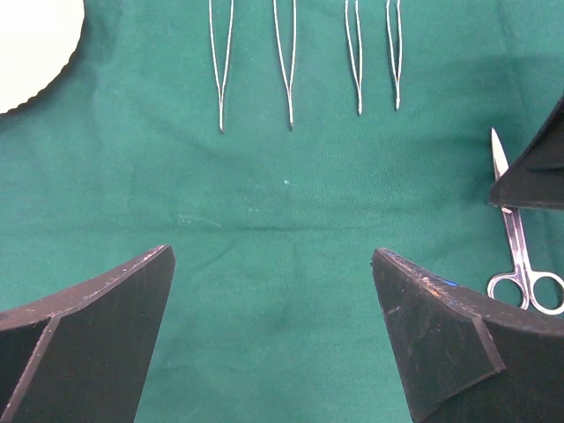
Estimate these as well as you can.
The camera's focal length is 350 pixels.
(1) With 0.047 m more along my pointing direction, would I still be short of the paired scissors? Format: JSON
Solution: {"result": false}
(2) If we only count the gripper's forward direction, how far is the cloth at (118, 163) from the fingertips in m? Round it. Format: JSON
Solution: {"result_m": 0.11}
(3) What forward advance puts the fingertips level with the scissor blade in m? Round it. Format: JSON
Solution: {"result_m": 0.11}
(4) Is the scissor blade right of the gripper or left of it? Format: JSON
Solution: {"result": "right"}
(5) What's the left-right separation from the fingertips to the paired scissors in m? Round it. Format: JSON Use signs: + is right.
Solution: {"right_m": 0.17}
